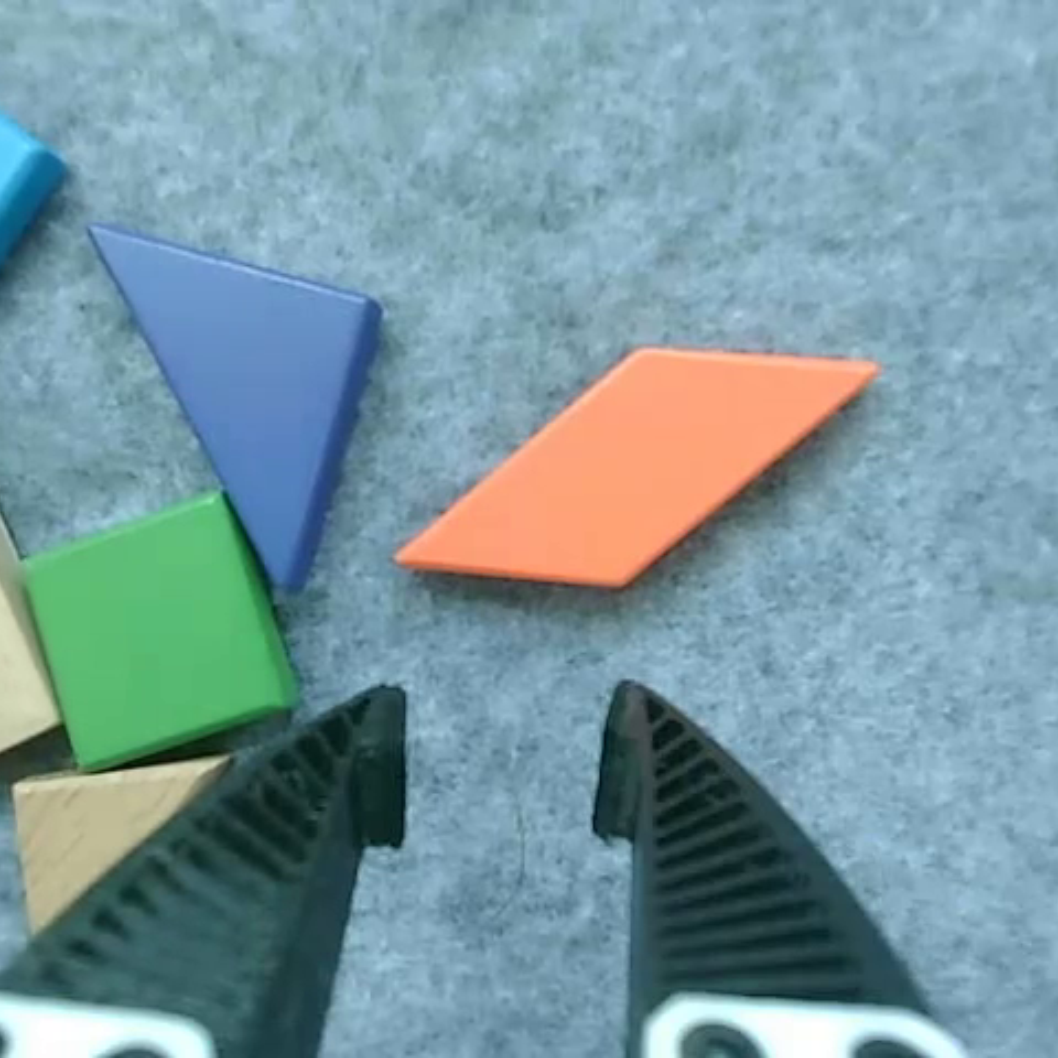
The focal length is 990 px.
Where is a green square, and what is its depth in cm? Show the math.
Position in the image: (157, 629)
Opposite edges: (49, 670), (270, 594)
Size in the image = √((270 − 49)² + (670 − 594)²) = 234 px
True size ≈ 3.7 cm
Distance = focal length × true size / size in the image = 990 × 3.7 / 234 = 15.7 cm
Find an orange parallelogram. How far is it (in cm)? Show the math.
Position in the image: (640, 463)
Opposite edges: (581, 396), (691, 530)
Size in the image = √((691 − 581)² + (530 − 396)²) = 173 px
True size ≈ 2.7 cm
Distance = focal length × true size / size in the image = 990 × 2.7 / 173 = 15.5 cm
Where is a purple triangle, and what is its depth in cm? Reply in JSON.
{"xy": [254, 375], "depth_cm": 15.8}
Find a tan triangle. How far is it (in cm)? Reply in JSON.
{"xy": [100, 827], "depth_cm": 15.8}
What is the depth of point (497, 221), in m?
0.16
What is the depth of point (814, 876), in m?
0.09
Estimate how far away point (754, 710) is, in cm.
15.9
